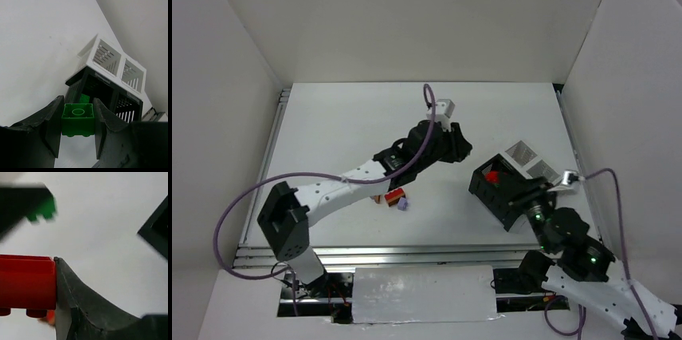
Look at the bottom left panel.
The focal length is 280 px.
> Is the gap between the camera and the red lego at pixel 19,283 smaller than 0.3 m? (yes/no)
Yes.
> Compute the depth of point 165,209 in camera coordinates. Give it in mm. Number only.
304
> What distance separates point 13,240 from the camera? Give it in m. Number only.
0.783
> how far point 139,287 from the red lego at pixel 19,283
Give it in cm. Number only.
34.3
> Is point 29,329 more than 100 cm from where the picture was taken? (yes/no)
No.
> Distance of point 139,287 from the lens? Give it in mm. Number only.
445
